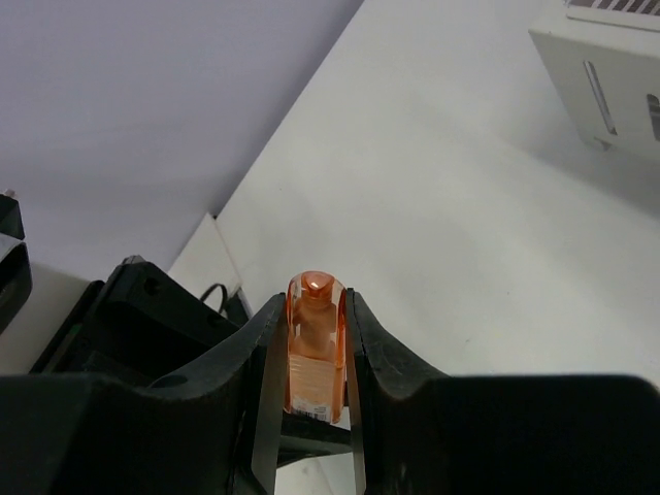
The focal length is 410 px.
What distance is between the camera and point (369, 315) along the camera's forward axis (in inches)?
4.67

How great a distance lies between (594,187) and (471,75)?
0.547 ft

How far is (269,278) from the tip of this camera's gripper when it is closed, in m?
0.38

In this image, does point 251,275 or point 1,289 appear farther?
point 251,275

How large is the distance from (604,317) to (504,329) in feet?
0.22

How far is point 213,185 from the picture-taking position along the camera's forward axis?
658 millimetres

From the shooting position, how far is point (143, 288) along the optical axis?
0.17 meters

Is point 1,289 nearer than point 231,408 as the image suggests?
No

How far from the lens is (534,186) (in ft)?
1.05

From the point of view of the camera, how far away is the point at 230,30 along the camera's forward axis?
20.67 inches

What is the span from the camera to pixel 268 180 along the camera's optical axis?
58.0 cm

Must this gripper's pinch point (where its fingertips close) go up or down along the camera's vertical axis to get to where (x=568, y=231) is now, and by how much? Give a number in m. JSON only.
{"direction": "up", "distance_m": 0.033}

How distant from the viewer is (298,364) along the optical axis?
160 millimetres

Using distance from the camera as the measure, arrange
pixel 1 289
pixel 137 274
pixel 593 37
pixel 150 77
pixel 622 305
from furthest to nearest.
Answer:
pixel 150 77
pixel 622 305
pixel 593 37
pixel 137 274
pixel 1 289

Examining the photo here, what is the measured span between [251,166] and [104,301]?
1.739 feet

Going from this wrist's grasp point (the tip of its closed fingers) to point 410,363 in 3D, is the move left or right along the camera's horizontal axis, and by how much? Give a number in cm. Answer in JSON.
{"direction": "right", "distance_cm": 2.1}

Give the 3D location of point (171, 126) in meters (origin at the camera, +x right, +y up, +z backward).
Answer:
(-0.225, 0.174, -0.569)

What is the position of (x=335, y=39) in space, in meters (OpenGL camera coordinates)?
(0.005, 0.308, -0.593)

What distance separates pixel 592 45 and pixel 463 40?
23.4cm

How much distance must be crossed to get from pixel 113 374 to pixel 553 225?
11.68 inches

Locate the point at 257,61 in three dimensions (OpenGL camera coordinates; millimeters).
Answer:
(-104, 264, -565)

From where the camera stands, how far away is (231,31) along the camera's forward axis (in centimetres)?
52.7

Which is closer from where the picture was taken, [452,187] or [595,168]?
[595,168]

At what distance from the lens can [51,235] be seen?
0.59m

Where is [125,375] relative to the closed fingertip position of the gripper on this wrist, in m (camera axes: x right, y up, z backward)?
(-0.073, -0.028, -0.003)

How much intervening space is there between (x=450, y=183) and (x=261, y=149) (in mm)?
373

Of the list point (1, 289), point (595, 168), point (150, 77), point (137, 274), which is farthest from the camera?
point (150, 77)
